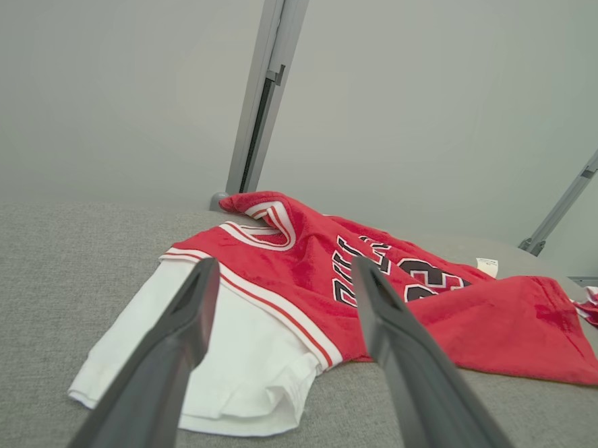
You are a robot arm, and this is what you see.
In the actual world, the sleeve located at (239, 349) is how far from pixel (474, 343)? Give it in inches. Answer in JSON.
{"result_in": 7.6}
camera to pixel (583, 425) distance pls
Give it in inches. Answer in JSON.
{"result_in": 9.3}
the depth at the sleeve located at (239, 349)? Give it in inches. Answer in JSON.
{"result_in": 7.7}
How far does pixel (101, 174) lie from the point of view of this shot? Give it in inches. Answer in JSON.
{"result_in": 23.7}
